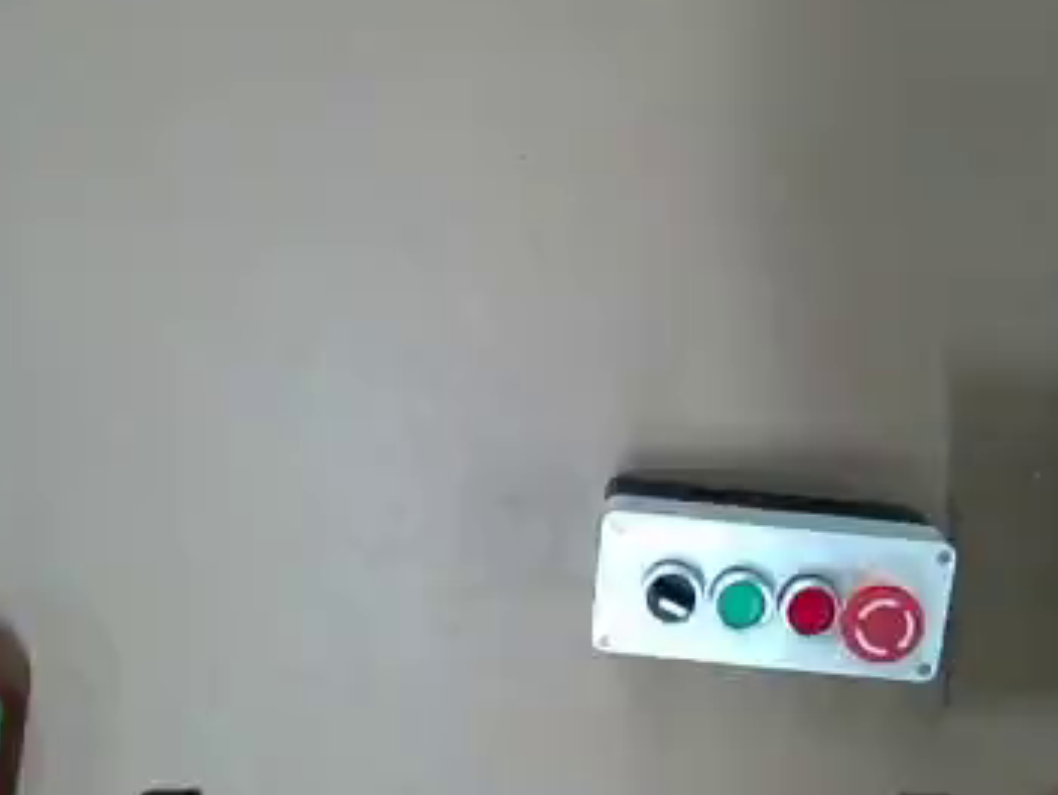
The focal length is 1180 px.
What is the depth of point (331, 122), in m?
0.583
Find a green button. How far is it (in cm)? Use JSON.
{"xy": [742, 600], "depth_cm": 55.5}
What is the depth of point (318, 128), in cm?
58.4
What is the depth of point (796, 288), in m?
0.601
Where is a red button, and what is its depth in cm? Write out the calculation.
Position in the image: (881, 627)
Edges: (844, 614), (920, 633)
Span in pixels = √((920 − 844)² + (633 − 614)²) = 78 px
Actual span ≈ 3.7 cm
Depth = focal length × actual span / span in pixels = 1180 × 3.7 / 78 = 56.0 cm
